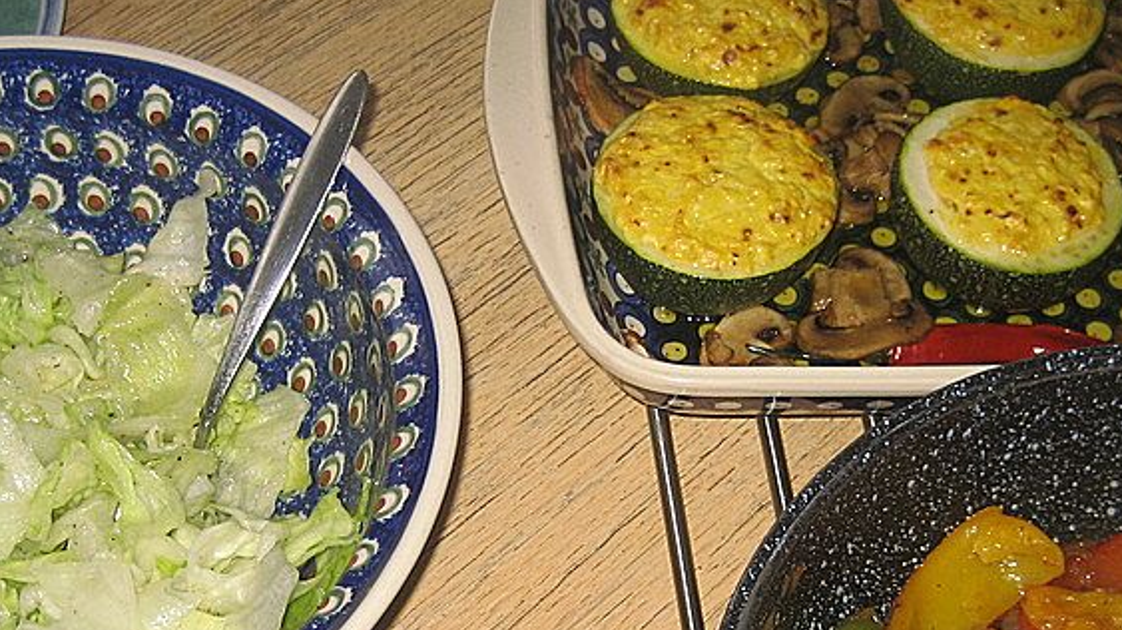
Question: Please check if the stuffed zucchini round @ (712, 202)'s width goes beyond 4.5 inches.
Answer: No

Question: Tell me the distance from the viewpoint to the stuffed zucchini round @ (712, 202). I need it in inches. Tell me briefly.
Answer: Somewhere near 18.8 inches.

